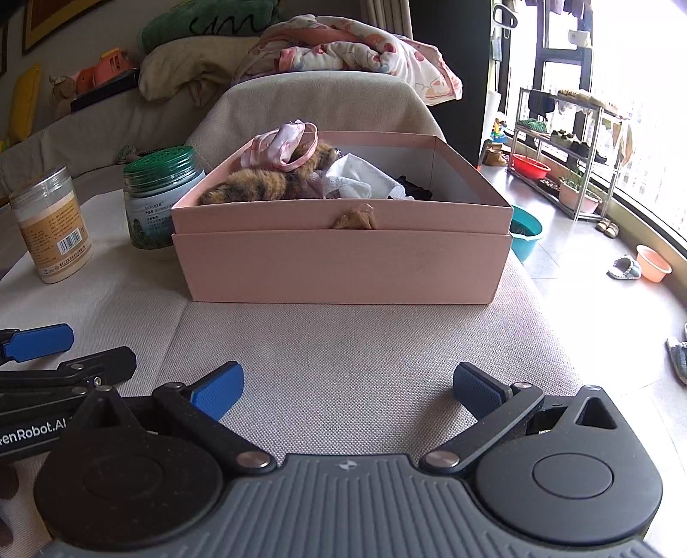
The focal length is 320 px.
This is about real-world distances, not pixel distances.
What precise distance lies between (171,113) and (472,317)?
108.3 cm

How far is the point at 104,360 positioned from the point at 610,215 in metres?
2.43

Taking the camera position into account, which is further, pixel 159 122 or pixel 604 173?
pixel 604 173

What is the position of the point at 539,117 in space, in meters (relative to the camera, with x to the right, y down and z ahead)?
(1.586, -1.411, 1.982)

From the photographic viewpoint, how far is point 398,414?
0.14 m

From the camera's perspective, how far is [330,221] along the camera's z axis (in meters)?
0.17

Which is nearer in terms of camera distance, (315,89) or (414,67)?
(315,89)

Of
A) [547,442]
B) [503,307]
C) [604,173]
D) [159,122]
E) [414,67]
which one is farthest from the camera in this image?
[604,173]

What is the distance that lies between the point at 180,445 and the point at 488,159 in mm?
3044

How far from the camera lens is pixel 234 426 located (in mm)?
133

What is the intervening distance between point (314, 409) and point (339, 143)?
0.901 ft

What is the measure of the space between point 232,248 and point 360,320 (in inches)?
3.38

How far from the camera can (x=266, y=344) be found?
17.4 centimetres

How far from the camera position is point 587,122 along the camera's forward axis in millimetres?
1621

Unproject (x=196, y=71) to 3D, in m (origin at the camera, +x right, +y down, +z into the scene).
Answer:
(-0.449, -0.659, 0.719)

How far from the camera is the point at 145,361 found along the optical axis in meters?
0.16

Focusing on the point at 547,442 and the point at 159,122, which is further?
the point at 159,122

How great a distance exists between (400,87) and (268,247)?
30.5 cm

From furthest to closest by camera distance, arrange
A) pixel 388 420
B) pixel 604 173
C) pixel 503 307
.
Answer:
pixel 604 173 → pixel 503 307 → pixel 388 420

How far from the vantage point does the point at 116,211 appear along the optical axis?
0.34m

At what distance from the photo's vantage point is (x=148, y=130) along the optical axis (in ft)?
2.74

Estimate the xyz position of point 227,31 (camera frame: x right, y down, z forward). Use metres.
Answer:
(-0.357, -0.783, 0.683)

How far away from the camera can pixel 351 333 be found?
0.591 feet
